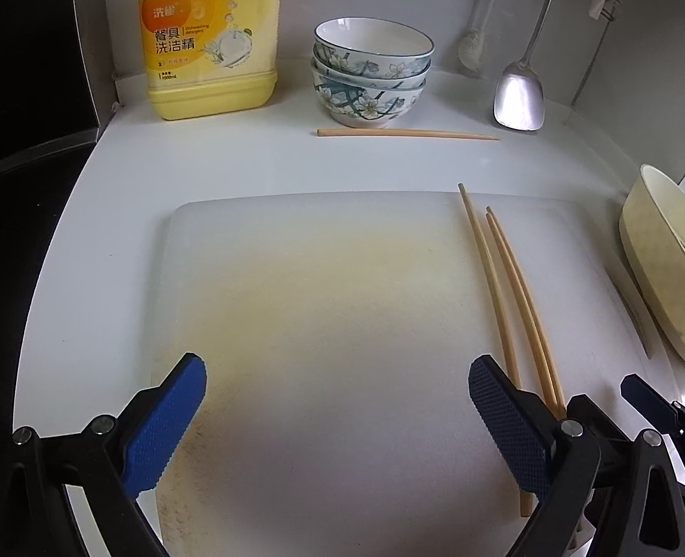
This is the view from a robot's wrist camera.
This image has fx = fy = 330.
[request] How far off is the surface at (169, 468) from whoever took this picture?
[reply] Around 11.7 cm.
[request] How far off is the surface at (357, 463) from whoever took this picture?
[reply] Around 13.3 cm.
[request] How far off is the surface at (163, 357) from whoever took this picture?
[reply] Around 14.6 cm.
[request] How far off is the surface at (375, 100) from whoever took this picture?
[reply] Around 26.7 cm.
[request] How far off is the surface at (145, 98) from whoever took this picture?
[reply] Around 30.9 cm.
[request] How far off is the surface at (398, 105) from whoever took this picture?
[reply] Around 27.7 cm.
